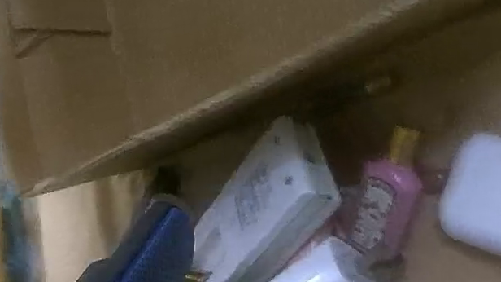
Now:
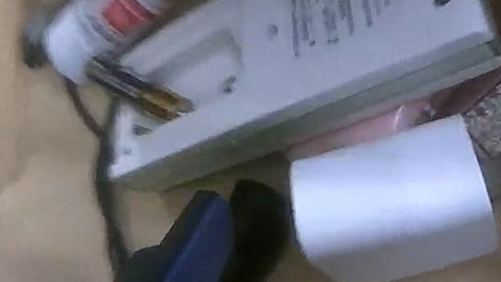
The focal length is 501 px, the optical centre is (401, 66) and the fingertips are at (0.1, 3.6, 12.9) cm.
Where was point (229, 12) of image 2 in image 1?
[216, 216]
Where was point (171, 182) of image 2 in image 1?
out of view
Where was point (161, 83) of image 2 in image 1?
[196, 267]
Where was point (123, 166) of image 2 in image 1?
out of view
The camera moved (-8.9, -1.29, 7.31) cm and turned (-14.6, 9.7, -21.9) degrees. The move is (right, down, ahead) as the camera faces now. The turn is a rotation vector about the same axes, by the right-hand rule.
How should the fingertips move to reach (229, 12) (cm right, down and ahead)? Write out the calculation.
In image 1: (216, 216)
Lens distortion: too large to triangulate
Depth by eye ≈ 13.7 cm
Right of the camera ≈ -4.9 cm
Down from the camera ≈ -1.5 cm
From the fingertips = (right, down, depth) − fingertips = (-4.9, -1.5, 13.7) − (0.1, 3.6, 12.9) = (-5.0, -5.1, 0.8) cm
If I closed now, would that point be between the fingertips? no
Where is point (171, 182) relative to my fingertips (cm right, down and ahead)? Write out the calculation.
In image 1: out of view, so can't triangulate
Depth by eye ≈ 14.4 cm
Right of the camera ≈ -7.3 cm
Down from the camera ≈ 3.7 cm
From the fingertips = (right, down, depth) − fingertips = (-7.3, 3.7, 14.4) − (0.1, 3.6, 12.9) = (-7.4, 0.1, 1.5) cm
If I closed now, would that point be between the fingertips? no
